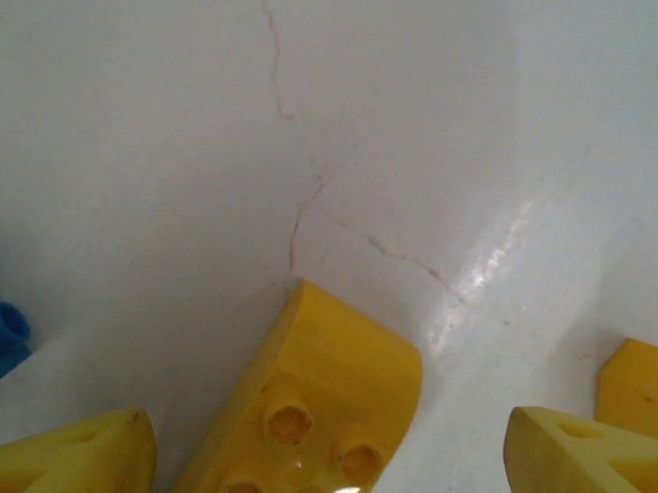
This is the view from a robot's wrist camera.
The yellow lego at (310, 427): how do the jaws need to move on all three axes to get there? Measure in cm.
The hand-frame displacement from the fingertips to the yellow lego at (310, 427) is 0.3 centimeters to the left, 0.2 centimeters up and 0.0 centimeters back.
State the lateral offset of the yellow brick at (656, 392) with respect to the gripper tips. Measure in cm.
The side offset from the fingertips to the yellow brick at (656, 392) works out to 7.5 centimeters to the right.
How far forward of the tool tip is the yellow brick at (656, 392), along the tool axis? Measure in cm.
Counting only the direction the gripper points, the yellow brick at (656, 392) is ahead of the jaw tips by 1.9 centimeters.
